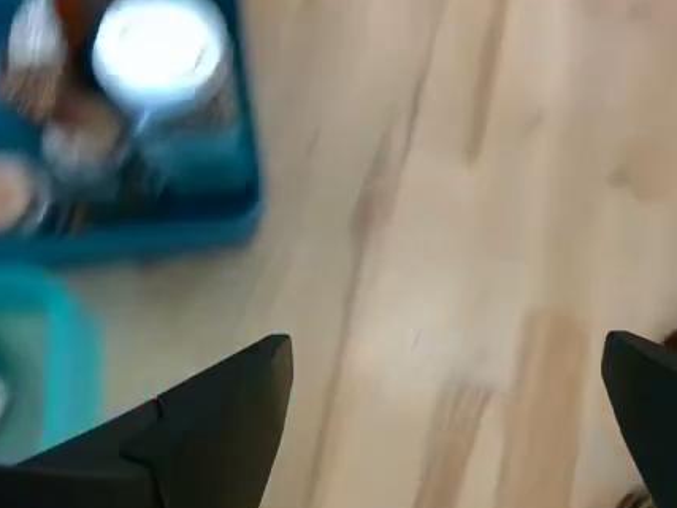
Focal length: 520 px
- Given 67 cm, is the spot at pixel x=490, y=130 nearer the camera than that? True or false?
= True.
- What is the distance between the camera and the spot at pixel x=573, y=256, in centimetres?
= 30.2
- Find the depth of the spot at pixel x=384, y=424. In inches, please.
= 10.8
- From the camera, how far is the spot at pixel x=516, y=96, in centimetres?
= 32.7
